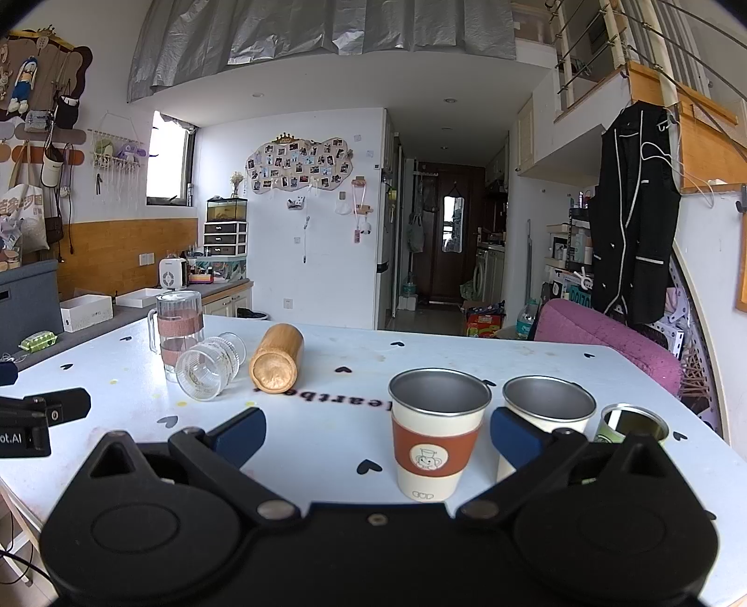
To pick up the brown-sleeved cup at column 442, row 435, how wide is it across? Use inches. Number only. 2.6
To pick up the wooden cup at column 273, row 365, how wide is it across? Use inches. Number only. 2.5
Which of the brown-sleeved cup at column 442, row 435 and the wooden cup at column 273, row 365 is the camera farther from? wooden cup
